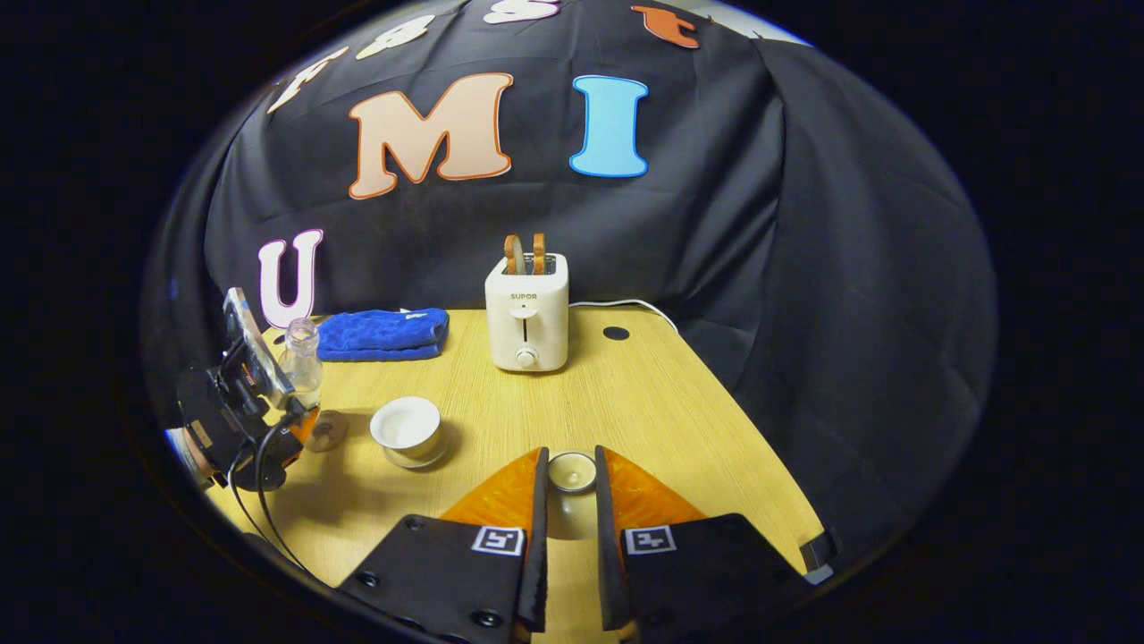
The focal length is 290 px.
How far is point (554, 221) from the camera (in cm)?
60.1
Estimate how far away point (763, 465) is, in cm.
26.9
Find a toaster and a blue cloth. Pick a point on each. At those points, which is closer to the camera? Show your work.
Toaster: pixel (525, 298), depth: about 40.3 cm
Blue cloth: pixel (371, 336), depth: about 48.7 cm
Comparison: 40.3 < 48.7
Closer: toaster
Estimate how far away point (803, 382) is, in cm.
52.5
